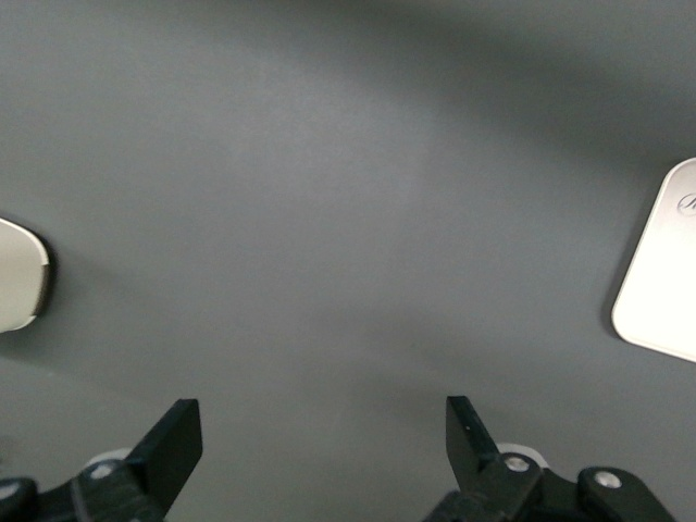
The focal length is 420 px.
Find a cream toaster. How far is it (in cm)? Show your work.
Pixel: (16, 273)
Opposite edges: (25, 228), (25, 325)
Apparent size = 325 - 228 = 97 px
Actual size ≈ 12.0 cm
Depth = focal length · actual size / apparent size = 420 · 12.0 / 97 = 52.0 cm
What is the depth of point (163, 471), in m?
0.122
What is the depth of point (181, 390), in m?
0.548
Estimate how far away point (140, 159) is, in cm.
51.0
